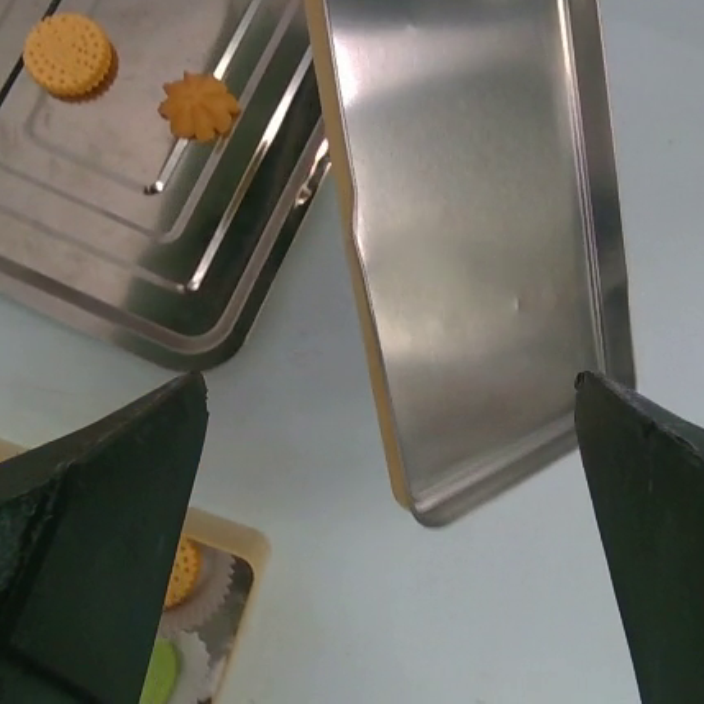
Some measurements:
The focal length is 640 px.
1. To get the round orange cookie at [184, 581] out of the picture by the shortest sideways route, do I slide it right or left?
left
2. Scanning upward from the bottom edge of the image, which of the round orange cookie or the shiny metal lid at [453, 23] do you hit first?
the round orange cookie
3. Turn this picture upside down. Is the round orange cookie then on the right or left of the shiny metal lid?
right
4. In OpenGL-style texture coordinates with v = 0 at the bottom of the image, which has the greater v, the round orange cookie or the shiny metal lid?
the shiny metal lid
